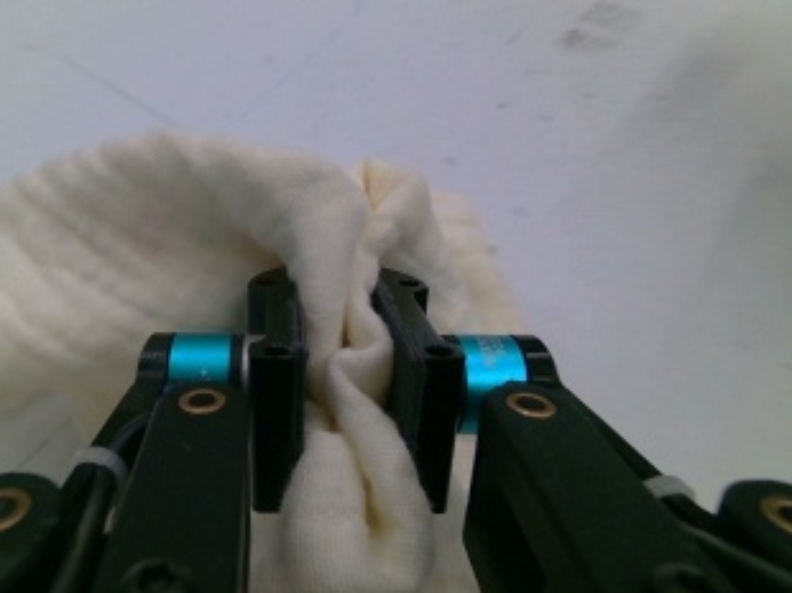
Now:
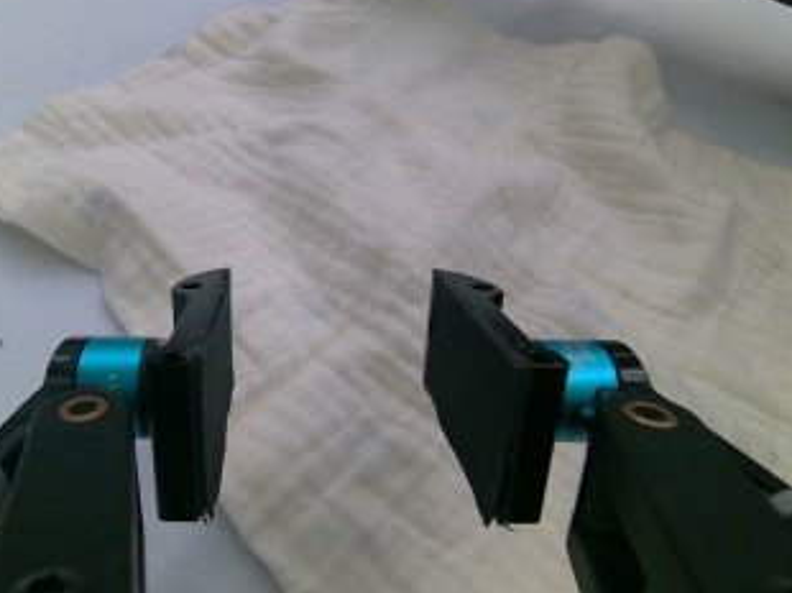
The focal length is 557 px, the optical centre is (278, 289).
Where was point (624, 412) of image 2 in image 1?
on the gripper
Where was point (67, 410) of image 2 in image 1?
on the gripper
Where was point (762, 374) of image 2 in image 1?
out of view
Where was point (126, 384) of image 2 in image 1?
on the gripper
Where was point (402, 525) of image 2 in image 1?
out of view
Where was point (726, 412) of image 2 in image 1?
out of view
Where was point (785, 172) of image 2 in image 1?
out of view
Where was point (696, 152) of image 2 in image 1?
out of view
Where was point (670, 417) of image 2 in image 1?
on the gripper
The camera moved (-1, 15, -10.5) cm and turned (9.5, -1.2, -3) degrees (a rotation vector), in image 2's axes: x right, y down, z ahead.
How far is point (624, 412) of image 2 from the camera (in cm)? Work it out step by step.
Same point in image 1: it moves with the camera, so can't triangulate
Depth by eye ~ 6.7 cm
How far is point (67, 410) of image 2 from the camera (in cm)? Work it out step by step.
Same point in image 1: it moves with the camera, so can't triangulate
Depth by eye ~ 6.8 cm
